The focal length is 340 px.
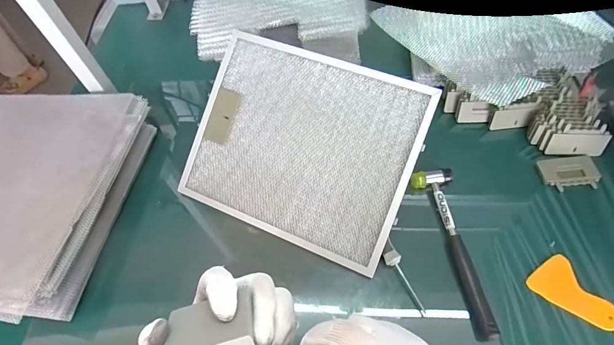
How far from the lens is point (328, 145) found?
51.5cm

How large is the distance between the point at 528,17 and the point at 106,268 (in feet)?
2.71

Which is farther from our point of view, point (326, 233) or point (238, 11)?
point (238, 11)

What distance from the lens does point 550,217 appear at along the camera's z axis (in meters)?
0.71

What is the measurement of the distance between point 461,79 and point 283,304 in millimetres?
499

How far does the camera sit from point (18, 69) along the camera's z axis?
1.70 metres

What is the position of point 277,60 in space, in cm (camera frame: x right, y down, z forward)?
(-4.6, -17.6, 53.8)

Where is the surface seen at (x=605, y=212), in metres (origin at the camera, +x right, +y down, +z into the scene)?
(0.503, 0.068, 0.579)

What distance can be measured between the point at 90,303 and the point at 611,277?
829 mm

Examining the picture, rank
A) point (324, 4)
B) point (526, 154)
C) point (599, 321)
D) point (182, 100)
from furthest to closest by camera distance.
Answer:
point (182, 100), point (526, 154), point (324, 4), point (599, 321)

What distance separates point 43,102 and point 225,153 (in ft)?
1.15

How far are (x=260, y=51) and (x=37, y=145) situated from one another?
0.41 metres

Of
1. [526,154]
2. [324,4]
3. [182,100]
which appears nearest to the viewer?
[324,4]

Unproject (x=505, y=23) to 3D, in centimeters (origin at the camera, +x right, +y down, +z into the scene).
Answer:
(35.2, -26.5, 60.9)

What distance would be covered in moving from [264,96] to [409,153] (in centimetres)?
24.0

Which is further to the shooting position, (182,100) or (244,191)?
(182,100)

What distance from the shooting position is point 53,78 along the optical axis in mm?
1832

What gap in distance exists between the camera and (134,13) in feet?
2.74

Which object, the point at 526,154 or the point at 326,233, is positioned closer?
the point at 326,233

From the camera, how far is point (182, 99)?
112.1cm

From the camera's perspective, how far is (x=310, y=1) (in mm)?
548

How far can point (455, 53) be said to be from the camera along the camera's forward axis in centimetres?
57.5

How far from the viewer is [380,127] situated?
500 millimetres
